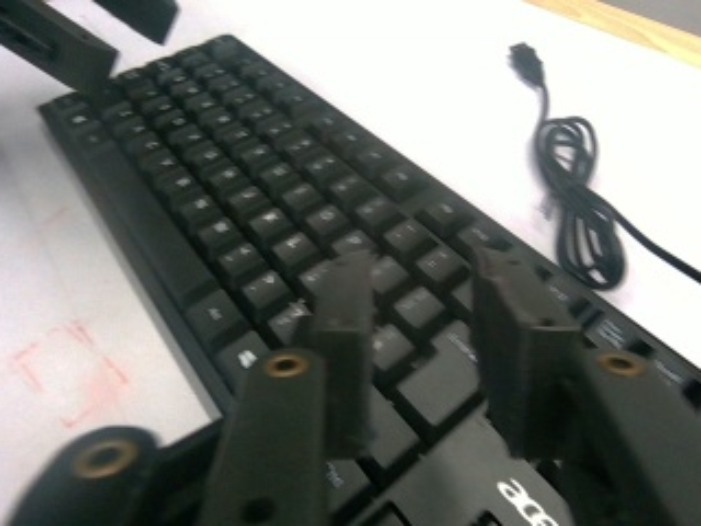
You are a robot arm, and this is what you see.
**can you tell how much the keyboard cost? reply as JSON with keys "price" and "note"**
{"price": null, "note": "can't tell the price from a photo"}

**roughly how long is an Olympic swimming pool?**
50 metres

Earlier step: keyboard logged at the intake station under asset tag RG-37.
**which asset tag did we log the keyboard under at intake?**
The keyboard was logged under asset tag RG-37.

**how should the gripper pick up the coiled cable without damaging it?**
Grip the coiled bundle gently around the middle and avoid pulling on the connector end.

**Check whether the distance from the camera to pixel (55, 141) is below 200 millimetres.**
no

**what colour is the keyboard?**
The keyboard is black.

